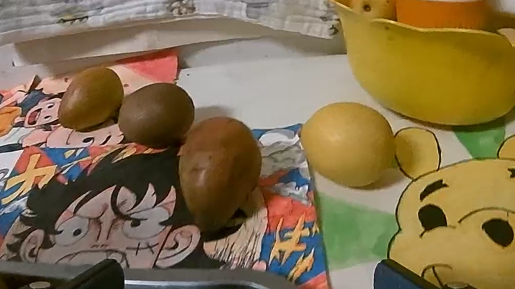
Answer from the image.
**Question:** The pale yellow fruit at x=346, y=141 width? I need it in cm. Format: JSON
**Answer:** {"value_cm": 6.0}

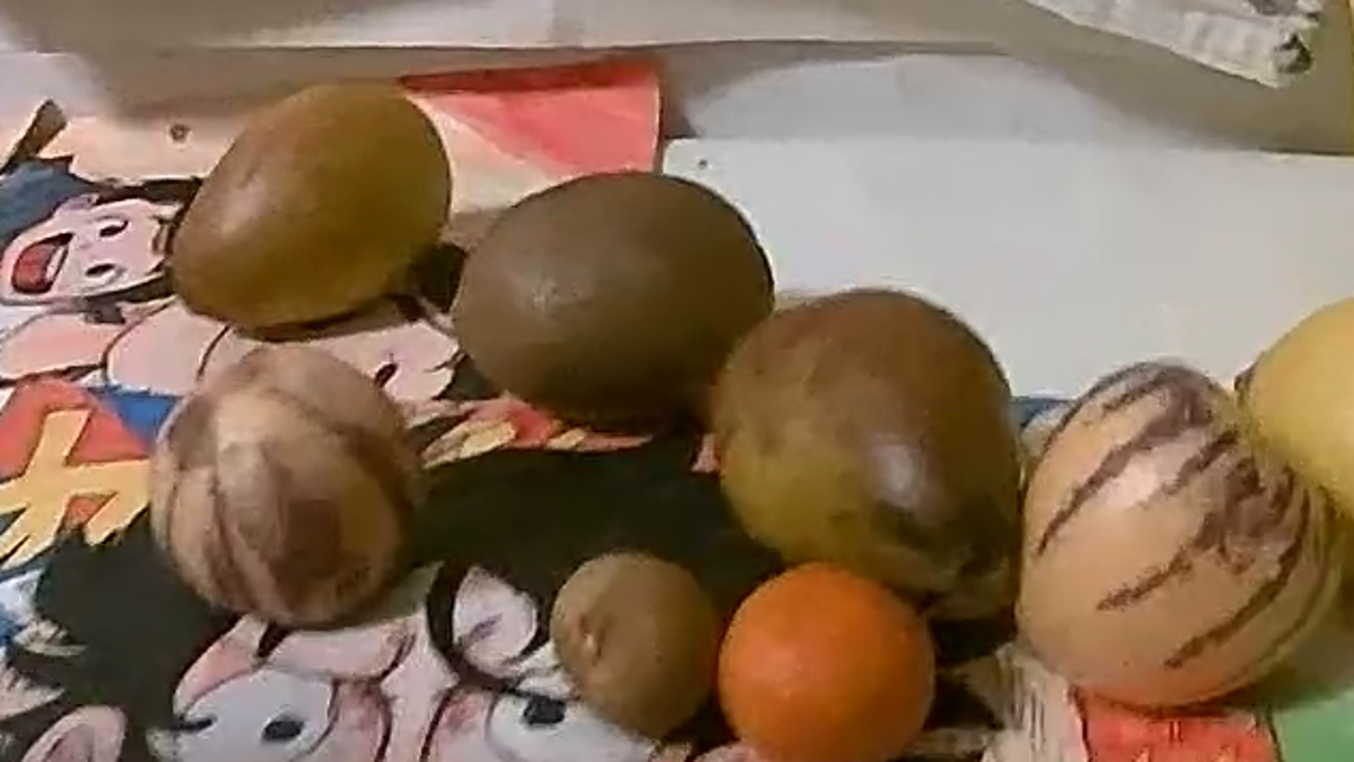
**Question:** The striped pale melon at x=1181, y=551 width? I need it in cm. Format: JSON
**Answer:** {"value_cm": 4.7}

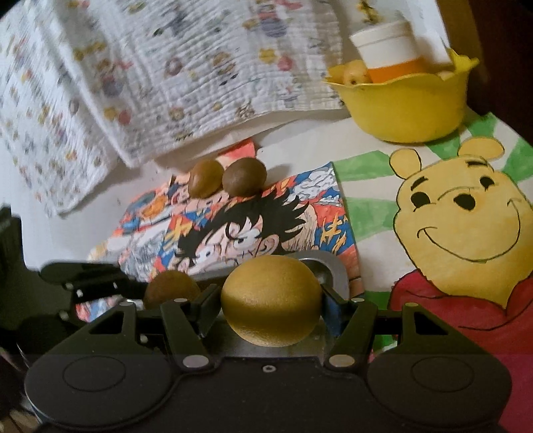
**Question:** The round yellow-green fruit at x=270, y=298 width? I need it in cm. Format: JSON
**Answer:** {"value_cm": 5.0}

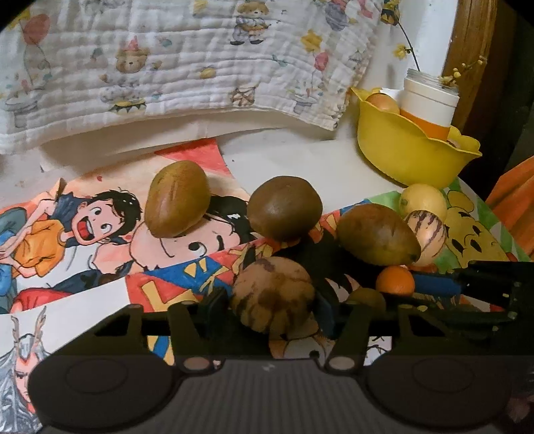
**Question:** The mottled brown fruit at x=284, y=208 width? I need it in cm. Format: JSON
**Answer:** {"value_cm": 6.1}

